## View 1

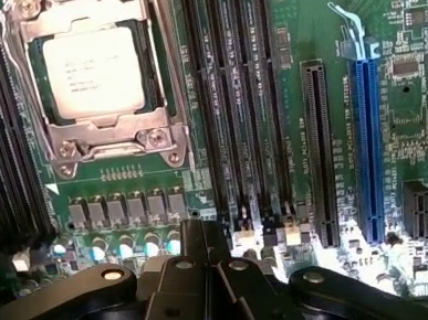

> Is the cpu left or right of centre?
left
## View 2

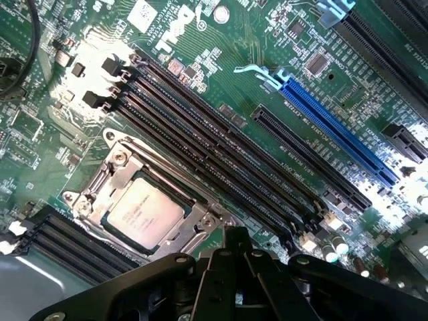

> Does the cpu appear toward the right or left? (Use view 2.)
left
